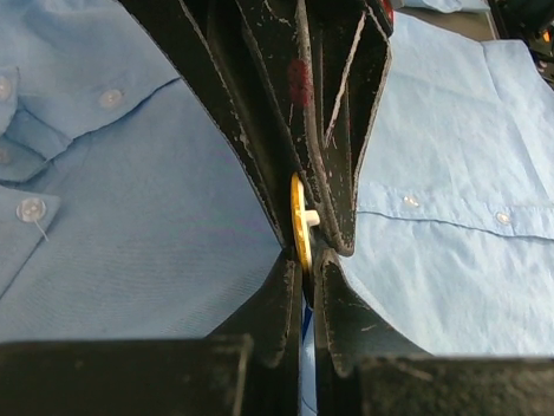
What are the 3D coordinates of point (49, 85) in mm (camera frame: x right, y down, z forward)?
(-120, -64, 248)

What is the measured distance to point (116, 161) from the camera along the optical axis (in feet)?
0.81

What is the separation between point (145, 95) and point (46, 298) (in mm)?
122

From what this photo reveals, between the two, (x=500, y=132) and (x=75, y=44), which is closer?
(x=75, y=44)

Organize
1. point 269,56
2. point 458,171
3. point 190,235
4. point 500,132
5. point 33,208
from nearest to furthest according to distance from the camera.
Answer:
point 269,56
point 33,208
point 190,235
point 458,171
point 500,132

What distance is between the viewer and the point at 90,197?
0.23 meters

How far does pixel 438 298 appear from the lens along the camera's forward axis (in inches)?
11.85

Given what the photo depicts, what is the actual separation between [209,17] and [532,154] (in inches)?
15.80

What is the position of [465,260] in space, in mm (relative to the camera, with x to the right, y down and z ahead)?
(137, 38, 326)

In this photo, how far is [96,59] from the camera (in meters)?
0.26

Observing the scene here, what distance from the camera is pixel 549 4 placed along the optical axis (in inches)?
19.60

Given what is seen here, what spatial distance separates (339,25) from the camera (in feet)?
0.47

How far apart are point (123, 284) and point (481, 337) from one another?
227 millimetres

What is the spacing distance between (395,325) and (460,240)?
98 millimetres

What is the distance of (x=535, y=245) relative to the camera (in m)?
0.36

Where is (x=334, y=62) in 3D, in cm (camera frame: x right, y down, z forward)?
(1.8, -4.5, 14.2)

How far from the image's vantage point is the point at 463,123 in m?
0.41

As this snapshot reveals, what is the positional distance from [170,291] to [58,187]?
0.247ft

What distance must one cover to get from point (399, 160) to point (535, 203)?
145 millimetres

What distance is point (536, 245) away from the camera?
1.197 ft

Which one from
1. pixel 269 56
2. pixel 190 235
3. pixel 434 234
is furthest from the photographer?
pixel 434 234

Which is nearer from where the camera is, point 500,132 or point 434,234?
point 434,234

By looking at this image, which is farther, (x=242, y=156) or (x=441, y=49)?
(x=441, y=49)
